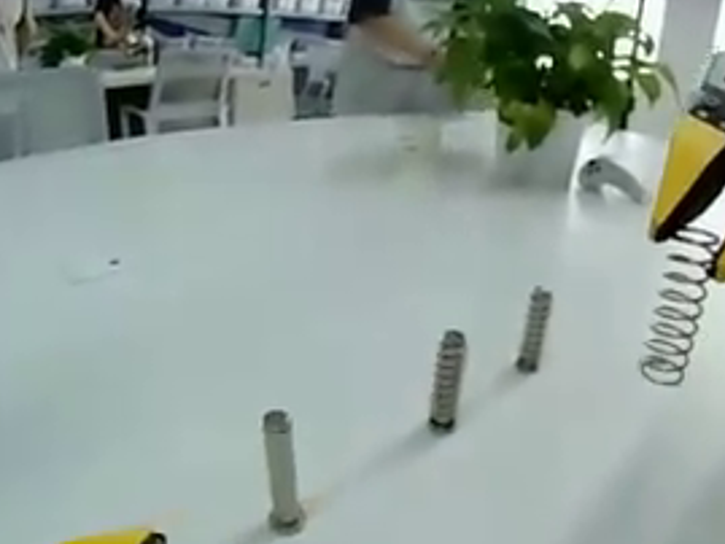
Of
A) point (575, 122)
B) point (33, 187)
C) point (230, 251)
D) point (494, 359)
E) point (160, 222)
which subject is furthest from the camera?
point (575, 122)

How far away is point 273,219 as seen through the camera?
0.62 metres

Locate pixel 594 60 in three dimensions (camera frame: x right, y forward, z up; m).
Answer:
(0.333, 0.761, 0.323)

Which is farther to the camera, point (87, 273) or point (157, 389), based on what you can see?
point (87, 273)

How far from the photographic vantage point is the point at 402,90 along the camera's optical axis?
146.9cm

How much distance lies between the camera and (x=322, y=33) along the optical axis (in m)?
5.00

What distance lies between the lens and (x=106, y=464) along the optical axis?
0.26m

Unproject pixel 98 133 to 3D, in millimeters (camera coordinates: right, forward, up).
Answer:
(-551, 1054, 275)

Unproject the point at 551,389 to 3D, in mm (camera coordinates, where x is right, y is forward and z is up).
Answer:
(115, 334, -73)

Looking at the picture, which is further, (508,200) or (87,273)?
(508,200)

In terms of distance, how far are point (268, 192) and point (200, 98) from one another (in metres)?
2.50

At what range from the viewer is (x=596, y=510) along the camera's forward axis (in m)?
0.23

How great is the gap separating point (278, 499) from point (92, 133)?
1.04m

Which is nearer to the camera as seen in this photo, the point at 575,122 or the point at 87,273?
the point at 87,273

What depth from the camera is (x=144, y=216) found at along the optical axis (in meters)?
0.62

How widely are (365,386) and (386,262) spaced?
202 millimetres

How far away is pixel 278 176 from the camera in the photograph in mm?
818

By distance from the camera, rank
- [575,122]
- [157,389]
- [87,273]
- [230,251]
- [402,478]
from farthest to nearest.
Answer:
[575,122]
[230,251]
[87,273]
[157,389]
[402,478]

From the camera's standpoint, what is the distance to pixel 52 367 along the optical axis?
33.1 centimetres

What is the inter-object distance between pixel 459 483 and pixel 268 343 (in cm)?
17.0

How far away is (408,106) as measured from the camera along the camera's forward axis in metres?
1.48

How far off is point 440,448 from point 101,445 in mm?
181

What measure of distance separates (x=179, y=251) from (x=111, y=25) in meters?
3.75
